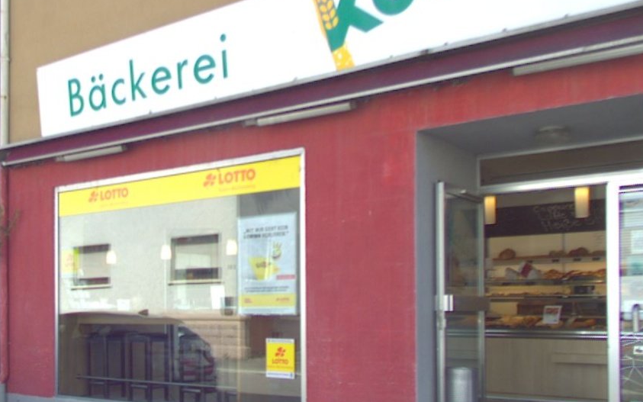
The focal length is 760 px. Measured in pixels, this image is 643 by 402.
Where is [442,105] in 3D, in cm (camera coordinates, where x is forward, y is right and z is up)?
(606, 85, 66)

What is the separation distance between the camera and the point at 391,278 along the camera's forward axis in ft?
20.1

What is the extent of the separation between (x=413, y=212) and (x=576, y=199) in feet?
17.4

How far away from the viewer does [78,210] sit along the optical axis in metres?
7.88

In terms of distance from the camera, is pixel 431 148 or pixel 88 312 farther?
pixel 88 312

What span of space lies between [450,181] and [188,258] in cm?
482

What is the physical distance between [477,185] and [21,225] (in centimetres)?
490

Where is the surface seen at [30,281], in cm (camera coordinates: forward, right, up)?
(814, -326, -85)

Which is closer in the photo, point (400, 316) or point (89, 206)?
point (400, 316)

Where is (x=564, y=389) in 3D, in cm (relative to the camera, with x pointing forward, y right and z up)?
(835, 243, -189)

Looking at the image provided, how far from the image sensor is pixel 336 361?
626 centimetres

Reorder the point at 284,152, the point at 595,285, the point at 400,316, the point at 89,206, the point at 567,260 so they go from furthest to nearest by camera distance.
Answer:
the point at 567,260 → the point at 595,285 → the point at 89,206 → the point at 284,152 → the point at 400,316

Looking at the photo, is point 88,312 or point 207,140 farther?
point 88,312

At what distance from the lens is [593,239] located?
10.9 metres

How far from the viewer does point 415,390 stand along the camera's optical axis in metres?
5.92

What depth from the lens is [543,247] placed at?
437 inches

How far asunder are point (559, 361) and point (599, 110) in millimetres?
3240

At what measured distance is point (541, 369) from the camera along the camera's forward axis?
8.46m

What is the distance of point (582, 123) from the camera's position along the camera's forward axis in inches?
254

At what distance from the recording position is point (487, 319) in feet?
22.8

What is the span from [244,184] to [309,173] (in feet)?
2.16

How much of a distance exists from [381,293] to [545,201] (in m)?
5.30

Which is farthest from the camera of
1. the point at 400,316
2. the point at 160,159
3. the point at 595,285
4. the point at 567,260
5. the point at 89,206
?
the point at 567,260
